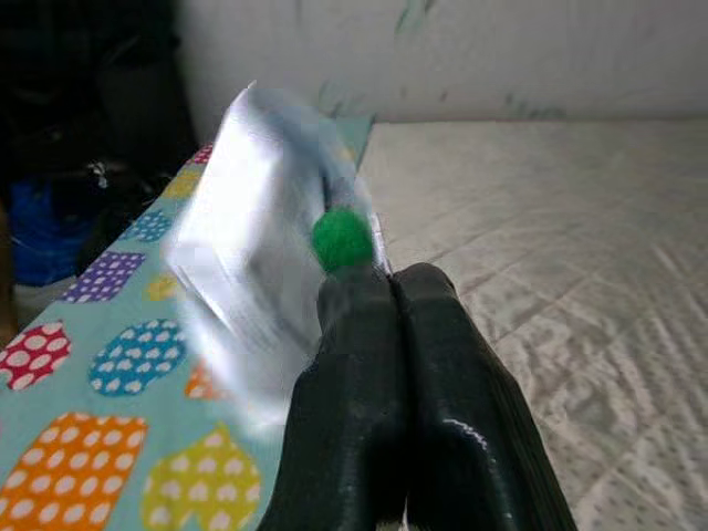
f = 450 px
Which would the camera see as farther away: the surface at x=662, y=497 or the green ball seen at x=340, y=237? the surface at x=662, y=497
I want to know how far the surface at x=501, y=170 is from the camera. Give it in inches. 39.3 inches
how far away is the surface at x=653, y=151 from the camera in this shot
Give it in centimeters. 103.4 centimeters
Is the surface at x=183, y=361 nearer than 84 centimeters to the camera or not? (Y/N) Y
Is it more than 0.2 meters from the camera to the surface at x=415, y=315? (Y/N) N
